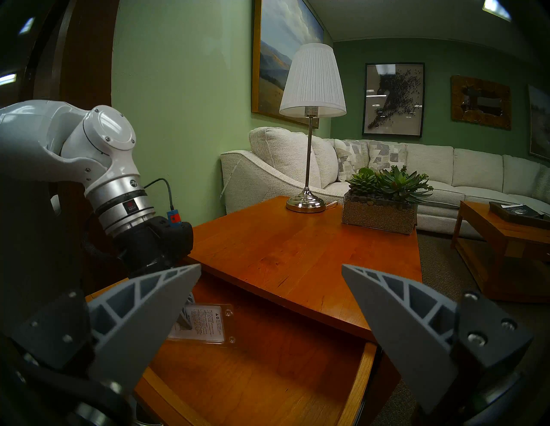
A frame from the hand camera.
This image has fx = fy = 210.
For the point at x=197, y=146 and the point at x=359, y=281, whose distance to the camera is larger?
point at x=197, y=146

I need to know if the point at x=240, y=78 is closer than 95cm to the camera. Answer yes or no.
no

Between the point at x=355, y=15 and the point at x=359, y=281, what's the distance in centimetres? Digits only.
325.3

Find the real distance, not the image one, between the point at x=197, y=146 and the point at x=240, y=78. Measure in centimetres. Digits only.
53.6

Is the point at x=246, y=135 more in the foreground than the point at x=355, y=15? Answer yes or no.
yes

